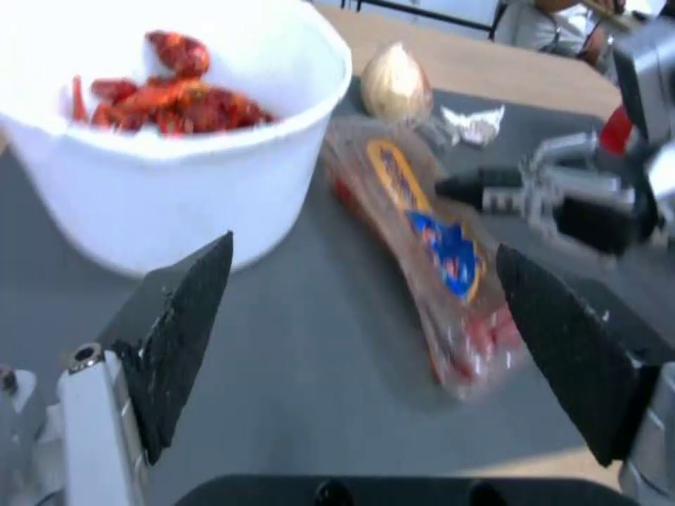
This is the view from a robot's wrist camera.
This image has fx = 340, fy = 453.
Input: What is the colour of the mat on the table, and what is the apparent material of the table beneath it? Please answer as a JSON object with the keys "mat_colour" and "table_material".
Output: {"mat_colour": "dark grey", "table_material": "light wood"}
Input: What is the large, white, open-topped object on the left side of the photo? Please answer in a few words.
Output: A white plastic tub.
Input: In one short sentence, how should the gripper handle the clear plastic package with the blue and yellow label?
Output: It should grasp the package gently around its middle to avoid tearing the plastic.
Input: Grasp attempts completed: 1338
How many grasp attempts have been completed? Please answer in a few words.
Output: 1338 grasp attempts.
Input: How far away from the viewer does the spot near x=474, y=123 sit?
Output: 40.9 cm.
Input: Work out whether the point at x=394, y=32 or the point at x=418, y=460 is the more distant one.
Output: Looks like the point at x=394, y=32.
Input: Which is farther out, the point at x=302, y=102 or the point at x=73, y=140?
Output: The point at x=302, y=102 lies farther out.
